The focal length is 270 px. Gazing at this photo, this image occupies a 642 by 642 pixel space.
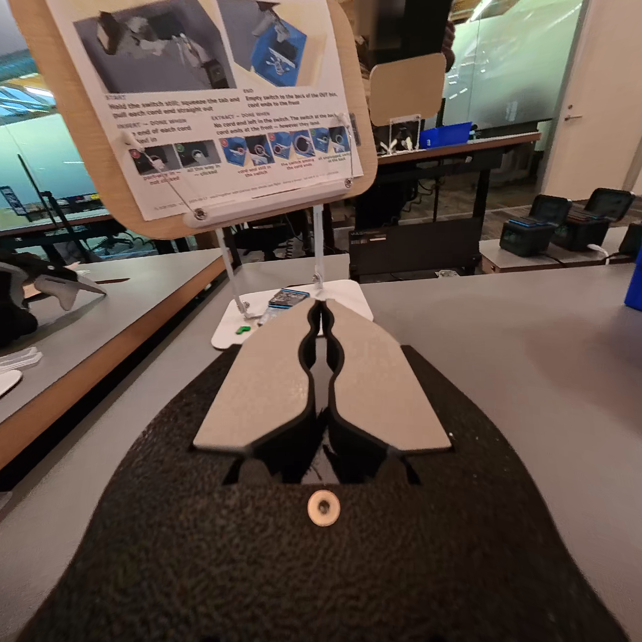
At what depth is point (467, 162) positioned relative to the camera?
1.441 meters

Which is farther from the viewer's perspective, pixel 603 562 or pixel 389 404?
pixel 603 562

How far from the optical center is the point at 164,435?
0.066 meters

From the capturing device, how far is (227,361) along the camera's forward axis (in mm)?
88

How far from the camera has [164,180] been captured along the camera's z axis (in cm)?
27.3

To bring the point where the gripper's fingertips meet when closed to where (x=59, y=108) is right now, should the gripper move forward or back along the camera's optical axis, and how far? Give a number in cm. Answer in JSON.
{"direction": "forward", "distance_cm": 8.8}

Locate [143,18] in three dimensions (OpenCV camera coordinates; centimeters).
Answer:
(-16.4, -28.1, 25.0)

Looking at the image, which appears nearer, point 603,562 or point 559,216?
point 603,562

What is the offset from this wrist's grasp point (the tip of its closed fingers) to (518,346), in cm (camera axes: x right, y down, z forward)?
(21.0, 3.7, 14.3)

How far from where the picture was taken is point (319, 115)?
0.340 m

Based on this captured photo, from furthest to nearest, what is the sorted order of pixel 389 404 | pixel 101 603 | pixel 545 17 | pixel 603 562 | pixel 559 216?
1. pixel 545 17
2. pixel 559 216
3. pixel 603 562
4. pixel 389 404
5. pixel 101 603

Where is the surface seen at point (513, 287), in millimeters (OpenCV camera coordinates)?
(282, -50, 396)

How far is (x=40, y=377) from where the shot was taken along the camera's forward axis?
270 mm

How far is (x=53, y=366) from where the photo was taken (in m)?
0.285

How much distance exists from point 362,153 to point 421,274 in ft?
0.867

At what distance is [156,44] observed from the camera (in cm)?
25.7

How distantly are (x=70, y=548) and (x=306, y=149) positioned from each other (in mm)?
425

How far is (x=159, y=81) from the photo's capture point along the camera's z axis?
0.262m

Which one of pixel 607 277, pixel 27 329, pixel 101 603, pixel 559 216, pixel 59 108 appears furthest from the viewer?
pixel 559 216

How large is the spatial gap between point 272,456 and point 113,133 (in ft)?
1.085

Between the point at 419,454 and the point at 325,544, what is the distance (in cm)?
2.9

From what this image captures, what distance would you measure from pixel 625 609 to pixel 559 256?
495 millimetres

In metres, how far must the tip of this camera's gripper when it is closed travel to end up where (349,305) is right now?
0.268

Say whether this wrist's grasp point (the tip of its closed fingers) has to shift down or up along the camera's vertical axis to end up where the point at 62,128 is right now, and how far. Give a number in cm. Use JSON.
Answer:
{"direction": "up", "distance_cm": 253.7}

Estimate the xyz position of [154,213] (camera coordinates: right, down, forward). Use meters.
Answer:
(-0.168, -0.108, 0.272)

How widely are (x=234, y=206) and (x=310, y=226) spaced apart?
177.3 cm

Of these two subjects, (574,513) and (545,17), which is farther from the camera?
(545,17)
